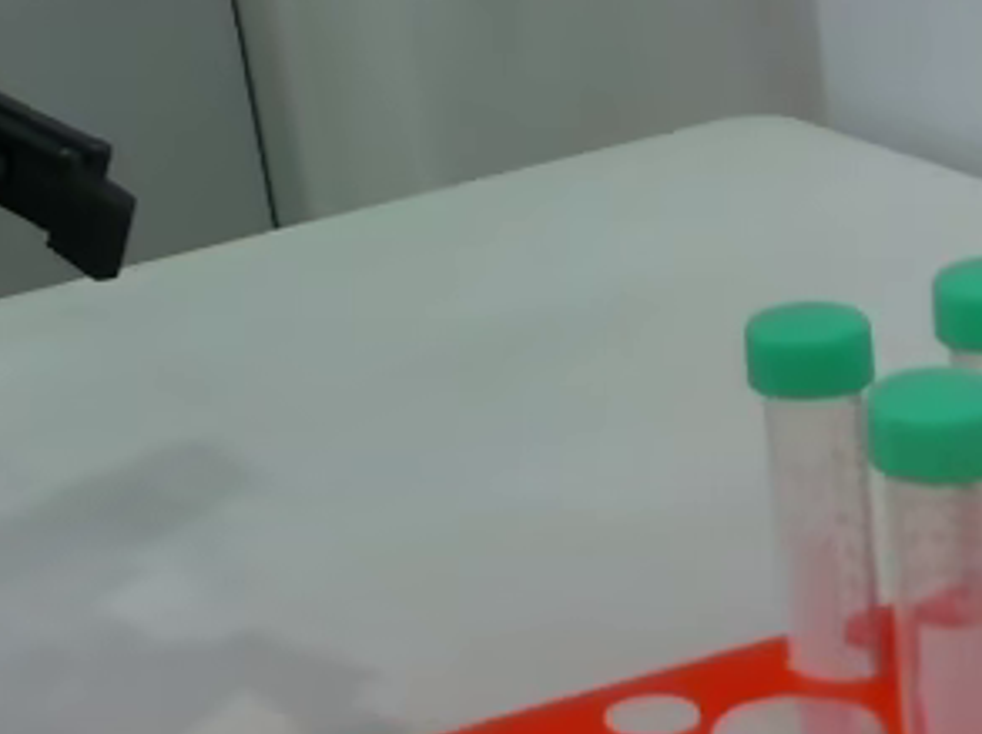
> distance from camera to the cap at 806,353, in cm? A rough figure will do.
About 31 cm
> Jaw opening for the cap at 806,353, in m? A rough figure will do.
About 0.02 m
